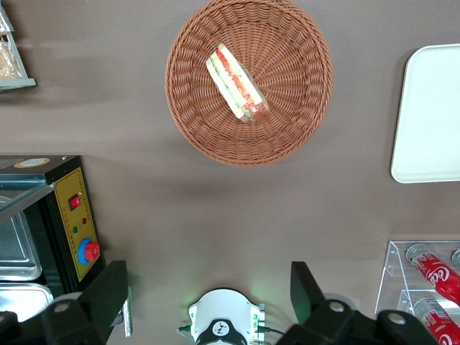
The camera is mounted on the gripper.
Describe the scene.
A grey surface is seen from above, with a wrapped sandwich in a round wicker basket near the top. A small oven with its door open is on the left, and a white tray and a clear holder with red drink containers are on the right. Black gripper fingers and a white device show at the bottom edge.

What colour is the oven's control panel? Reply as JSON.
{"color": "yellow"}

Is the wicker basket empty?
No, there is a wrapped sandwich in it.

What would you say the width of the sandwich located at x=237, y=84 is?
5.2 centimetres.

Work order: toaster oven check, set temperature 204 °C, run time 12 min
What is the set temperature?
The set temperature is 204 °C.

